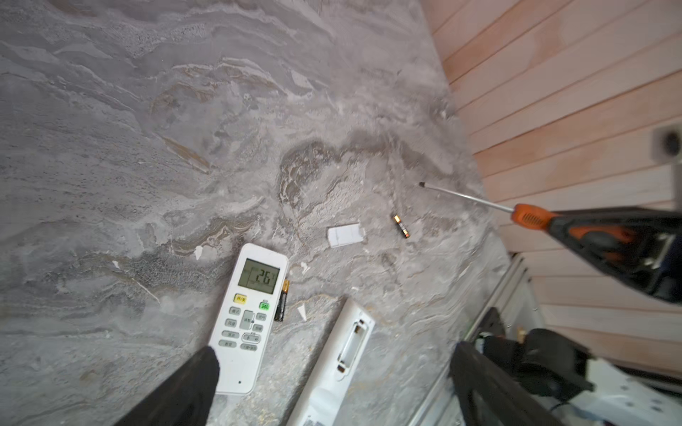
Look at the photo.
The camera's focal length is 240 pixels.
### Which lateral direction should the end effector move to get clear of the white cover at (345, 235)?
Left.

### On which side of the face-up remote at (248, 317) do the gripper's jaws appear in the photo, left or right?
Right.

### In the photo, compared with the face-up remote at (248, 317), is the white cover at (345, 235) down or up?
Up.

